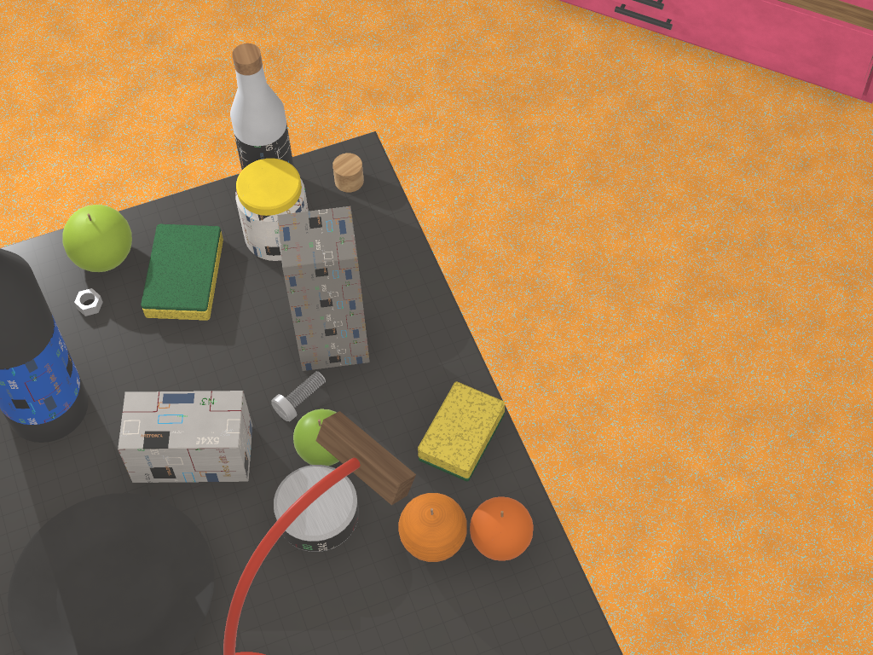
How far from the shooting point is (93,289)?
1672 mm

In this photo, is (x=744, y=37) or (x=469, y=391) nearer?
(x=469, y=391)

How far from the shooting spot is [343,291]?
1.488m

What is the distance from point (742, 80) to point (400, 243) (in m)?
1.235

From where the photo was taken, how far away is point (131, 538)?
150.2 centimetres

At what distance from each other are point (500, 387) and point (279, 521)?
3.978 feet

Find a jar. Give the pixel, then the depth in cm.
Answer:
[266,200], 160.7 cm

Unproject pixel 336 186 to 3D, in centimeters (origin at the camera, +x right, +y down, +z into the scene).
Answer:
(-11.9, -16.7, 174.3)

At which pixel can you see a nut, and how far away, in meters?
(85,297), 1.659 meters

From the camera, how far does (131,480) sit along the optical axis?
1.536 m

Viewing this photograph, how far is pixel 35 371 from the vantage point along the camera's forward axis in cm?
145.8

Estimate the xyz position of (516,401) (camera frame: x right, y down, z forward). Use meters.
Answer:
(0.128, 0.118, 2.363)

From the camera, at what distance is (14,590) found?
145.9 cm

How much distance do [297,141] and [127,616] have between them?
1.352m

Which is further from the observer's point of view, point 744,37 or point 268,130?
point 744,37

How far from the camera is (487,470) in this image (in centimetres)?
154.0

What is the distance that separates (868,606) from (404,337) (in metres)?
0.949

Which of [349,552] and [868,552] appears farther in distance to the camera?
[868,552]

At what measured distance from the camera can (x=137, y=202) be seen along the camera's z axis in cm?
259.1
